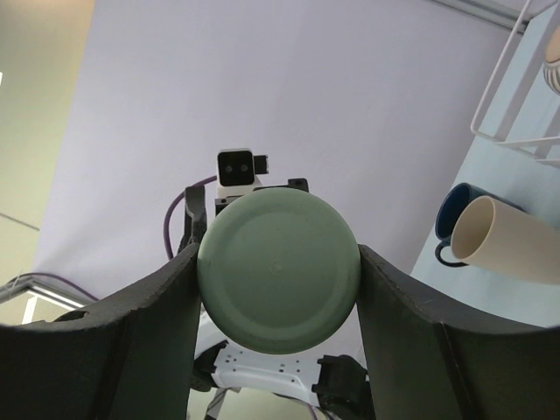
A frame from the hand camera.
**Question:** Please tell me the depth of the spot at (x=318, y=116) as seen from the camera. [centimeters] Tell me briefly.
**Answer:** About 80.7 centimetres.

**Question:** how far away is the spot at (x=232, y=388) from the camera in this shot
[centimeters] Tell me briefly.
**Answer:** The spot at (x=232, y=388) sits about 63.0 centimetres away.

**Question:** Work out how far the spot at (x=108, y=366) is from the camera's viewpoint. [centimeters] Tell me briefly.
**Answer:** Estimated at 6.3 centimetres.

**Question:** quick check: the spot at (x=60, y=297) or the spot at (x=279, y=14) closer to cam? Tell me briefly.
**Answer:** I'd say the spot at (x=279, y=14).

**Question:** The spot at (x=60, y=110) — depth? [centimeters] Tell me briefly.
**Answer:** It's roughly 98.9 centimetres from the lens.

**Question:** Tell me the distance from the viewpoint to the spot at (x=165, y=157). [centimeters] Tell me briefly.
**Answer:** About 85.0 centimetres.

